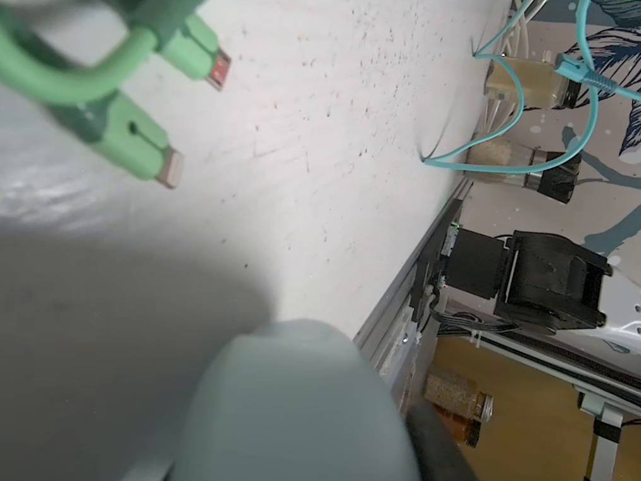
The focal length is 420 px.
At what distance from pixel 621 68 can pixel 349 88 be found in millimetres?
662

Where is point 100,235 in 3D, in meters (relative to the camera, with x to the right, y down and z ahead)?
(-0.035, -0.001, 0.068)

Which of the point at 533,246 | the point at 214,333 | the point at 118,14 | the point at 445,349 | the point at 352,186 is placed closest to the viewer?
the point at 118,14

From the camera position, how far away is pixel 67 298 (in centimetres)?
6.6

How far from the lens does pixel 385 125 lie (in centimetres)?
19.5

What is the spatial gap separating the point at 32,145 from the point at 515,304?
43.9 centimetres

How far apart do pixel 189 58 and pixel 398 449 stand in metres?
0.065

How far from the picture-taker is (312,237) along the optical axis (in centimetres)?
15.1

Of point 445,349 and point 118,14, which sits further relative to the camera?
point 445,349

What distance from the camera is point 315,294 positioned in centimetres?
17.0

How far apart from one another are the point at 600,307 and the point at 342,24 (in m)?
0.401

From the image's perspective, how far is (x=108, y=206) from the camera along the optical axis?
0.219 ft

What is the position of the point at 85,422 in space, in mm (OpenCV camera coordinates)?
(-41, 29, 79)

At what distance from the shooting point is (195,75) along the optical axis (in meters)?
0.068

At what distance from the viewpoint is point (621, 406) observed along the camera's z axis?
0.746 meters

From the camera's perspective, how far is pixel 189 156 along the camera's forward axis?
80 mm

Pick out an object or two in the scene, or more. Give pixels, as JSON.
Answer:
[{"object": "mouse", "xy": [288, 449]}]

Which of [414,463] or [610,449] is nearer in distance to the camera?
[414,463]
